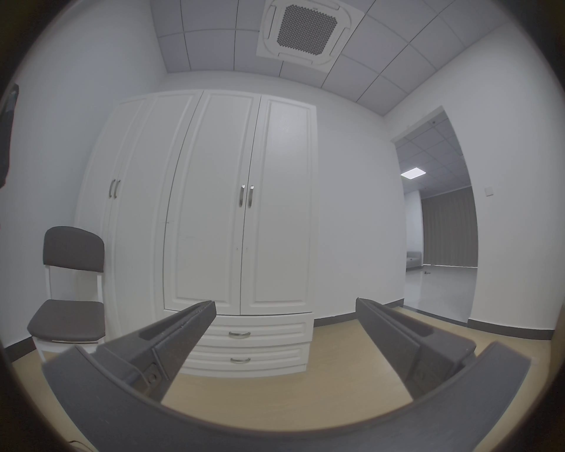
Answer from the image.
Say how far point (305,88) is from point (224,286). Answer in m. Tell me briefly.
Approximately 2.41 meters.
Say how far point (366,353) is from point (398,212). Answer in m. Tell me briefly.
Approximately 1.70 meters.
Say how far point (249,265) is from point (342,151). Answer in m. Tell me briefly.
Approximately 1.61 meters.
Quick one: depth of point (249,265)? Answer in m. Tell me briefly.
Depth: 0.73 meters.
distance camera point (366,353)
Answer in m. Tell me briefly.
Around 0.86 meters.
